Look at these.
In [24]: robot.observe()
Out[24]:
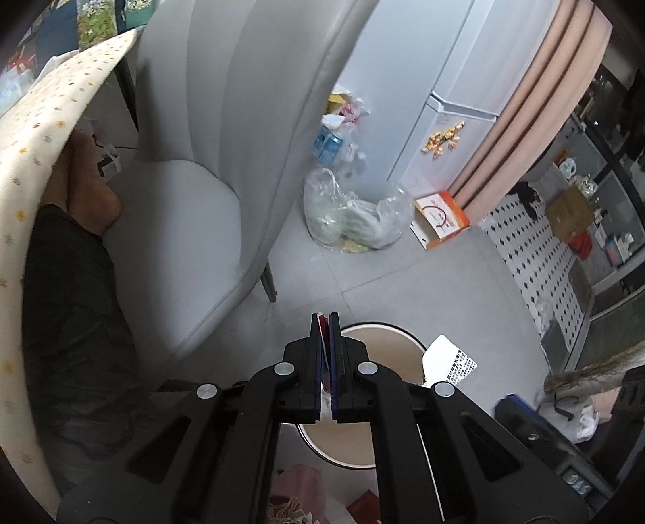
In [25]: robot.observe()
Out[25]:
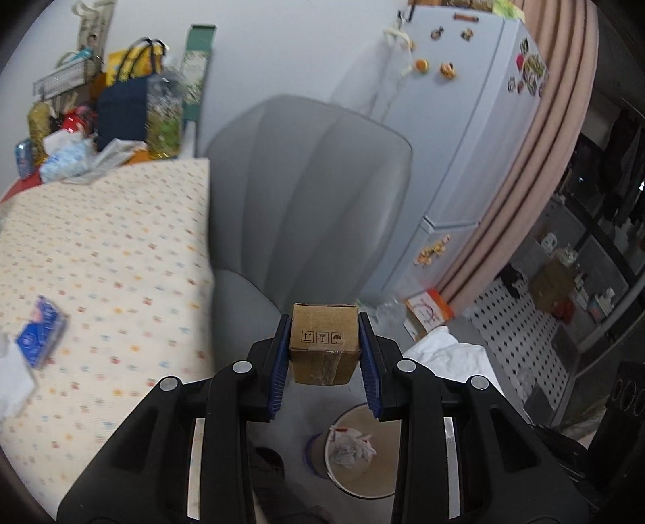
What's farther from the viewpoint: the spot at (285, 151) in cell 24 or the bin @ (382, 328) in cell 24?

the bin @ (382, 328) in cell 24

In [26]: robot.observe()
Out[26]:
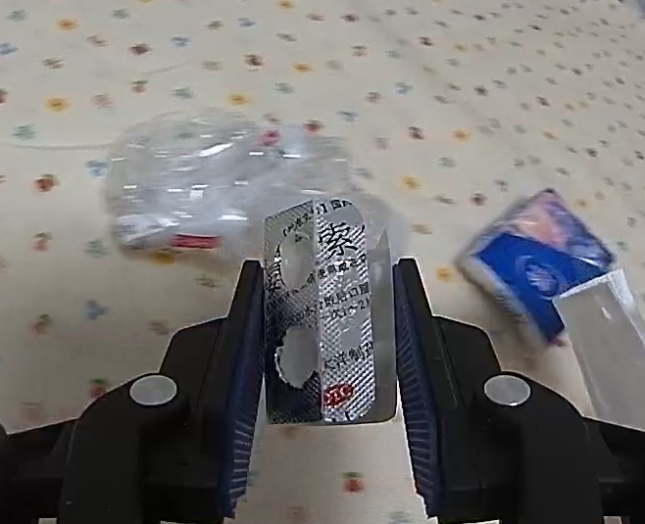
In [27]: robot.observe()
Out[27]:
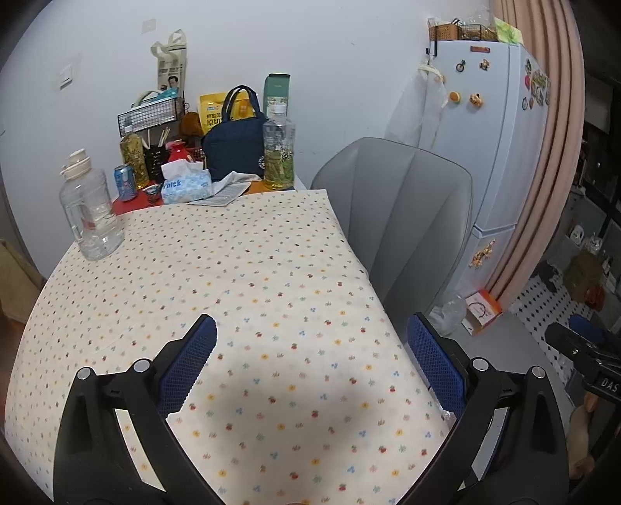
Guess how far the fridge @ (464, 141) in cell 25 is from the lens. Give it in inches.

about 25 in

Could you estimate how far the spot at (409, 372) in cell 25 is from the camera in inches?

about 3 in

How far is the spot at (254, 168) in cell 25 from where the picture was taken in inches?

about 20 in

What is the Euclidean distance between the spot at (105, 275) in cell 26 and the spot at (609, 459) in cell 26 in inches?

about 7 in

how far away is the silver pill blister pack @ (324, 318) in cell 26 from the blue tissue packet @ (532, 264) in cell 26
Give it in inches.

about 7 in

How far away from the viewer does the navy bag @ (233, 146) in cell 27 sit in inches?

about 24 in

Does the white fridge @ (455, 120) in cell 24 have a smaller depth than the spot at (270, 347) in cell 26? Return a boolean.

false

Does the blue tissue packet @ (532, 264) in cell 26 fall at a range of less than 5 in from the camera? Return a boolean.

false

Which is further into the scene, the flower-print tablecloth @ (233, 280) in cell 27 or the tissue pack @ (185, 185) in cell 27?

the tissue pack

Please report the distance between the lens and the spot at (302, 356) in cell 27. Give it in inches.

about 10 in

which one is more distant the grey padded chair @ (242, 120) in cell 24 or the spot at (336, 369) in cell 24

the grey padded chair @ (242, 120) in cell 24

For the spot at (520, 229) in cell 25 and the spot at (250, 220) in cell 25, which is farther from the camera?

the spot at (520, 229) in cell 25

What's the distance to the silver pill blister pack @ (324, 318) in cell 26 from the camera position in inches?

about 4 in

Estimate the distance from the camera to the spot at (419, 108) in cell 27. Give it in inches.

about 38 in

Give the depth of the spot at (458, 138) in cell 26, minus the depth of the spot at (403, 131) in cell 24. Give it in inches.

-16 in

